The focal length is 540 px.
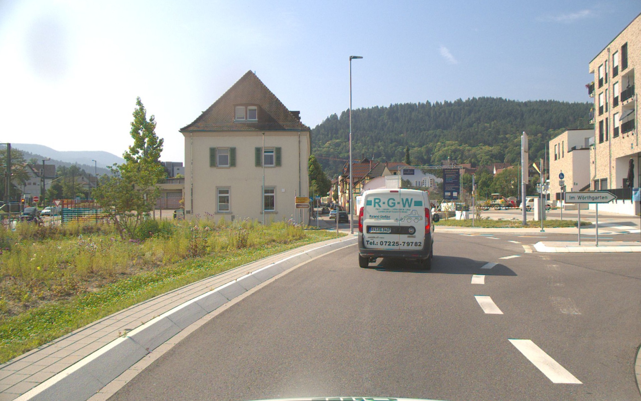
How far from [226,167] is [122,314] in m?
44.3

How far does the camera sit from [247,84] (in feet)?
175

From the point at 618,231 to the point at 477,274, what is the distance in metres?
20.3

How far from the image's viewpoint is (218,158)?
165 ft

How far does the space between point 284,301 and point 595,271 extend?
8324 millimetres

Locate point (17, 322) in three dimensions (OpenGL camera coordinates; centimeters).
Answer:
(-405, -157, -708)

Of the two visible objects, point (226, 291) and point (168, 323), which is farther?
point (226, 291)

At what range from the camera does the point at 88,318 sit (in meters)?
7.26

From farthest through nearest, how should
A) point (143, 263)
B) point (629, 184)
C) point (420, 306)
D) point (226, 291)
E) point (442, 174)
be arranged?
point (442, 174), point (629, 184), point (143, 263), point (226, 291), point (420, 306)

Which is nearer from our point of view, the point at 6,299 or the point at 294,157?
the point at 6,299

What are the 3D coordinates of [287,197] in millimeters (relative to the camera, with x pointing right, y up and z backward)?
(-3536, -38, -50217)

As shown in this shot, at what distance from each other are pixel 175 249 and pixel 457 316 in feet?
29.2

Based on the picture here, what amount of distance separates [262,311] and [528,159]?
102 ft

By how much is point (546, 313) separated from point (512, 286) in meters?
2.55

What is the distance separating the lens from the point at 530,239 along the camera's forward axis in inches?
998

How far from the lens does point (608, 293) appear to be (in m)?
9.46

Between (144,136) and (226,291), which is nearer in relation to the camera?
(226,291)

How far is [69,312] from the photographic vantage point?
7968mm

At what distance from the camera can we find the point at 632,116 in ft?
181

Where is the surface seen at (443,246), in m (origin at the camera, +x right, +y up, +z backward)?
(4.44, -1.77, -20.27)

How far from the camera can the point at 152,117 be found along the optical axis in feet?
84.5

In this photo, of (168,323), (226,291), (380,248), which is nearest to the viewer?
(168,323)

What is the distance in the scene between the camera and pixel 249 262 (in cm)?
1278
